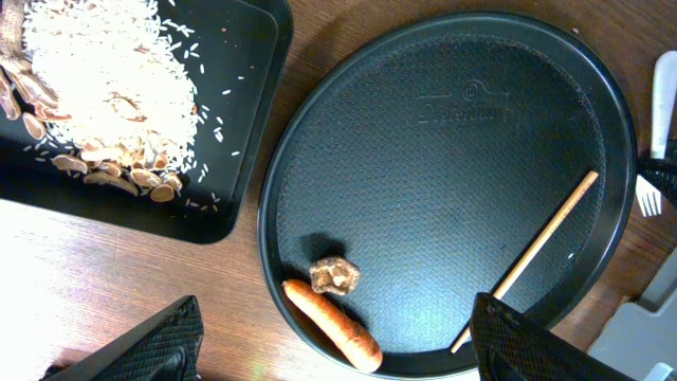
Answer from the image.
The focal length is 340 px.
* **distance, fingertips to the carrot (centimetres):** 25.4
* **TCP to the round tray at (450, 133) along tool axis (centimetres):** 22.5
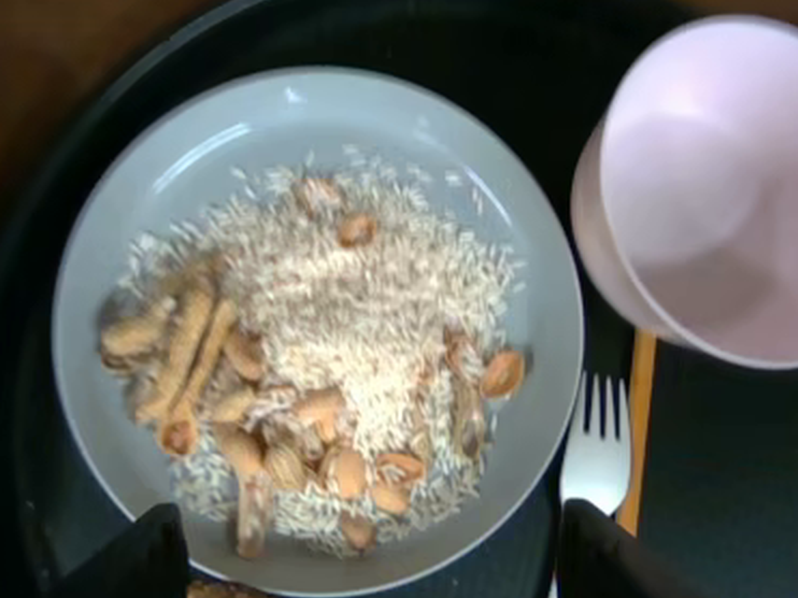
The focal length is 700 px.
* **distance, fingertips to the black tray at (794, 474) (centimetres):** 24.9
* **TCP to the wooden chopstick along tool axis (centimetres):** 13.4
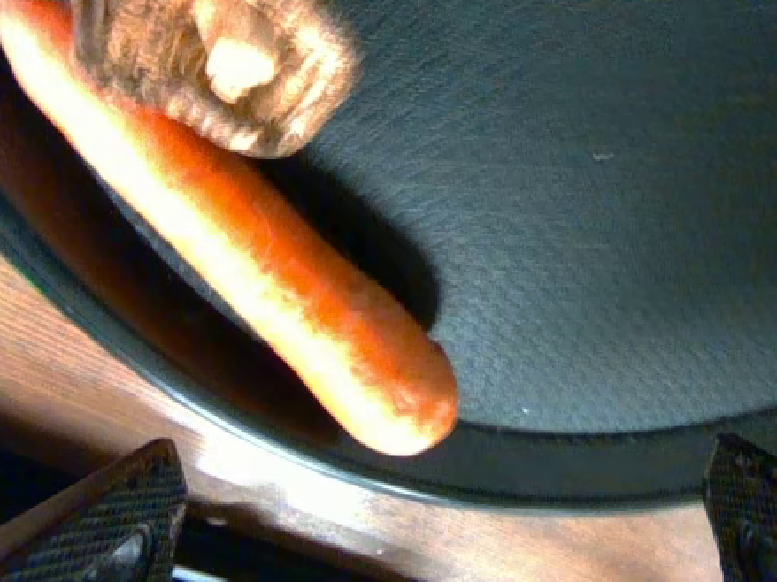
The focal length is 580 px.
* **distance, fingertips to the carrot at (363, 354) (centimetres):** 4.5
